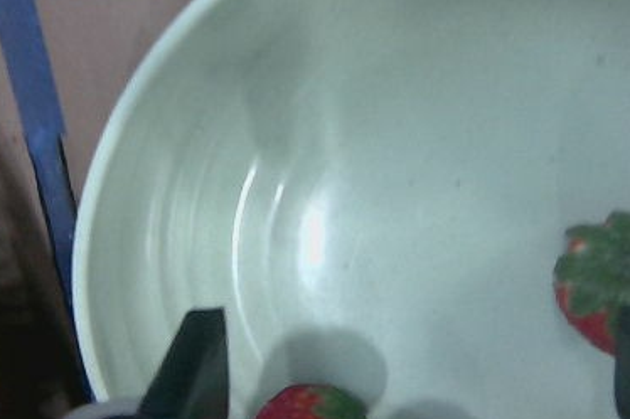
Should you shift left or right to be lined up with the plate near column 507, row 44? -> Right.
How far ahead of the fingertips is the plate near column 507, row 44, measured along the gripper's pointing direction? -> 16 mm.
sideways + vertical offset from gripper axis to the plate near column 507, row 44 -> 18 mm to the right and 57 mm up.
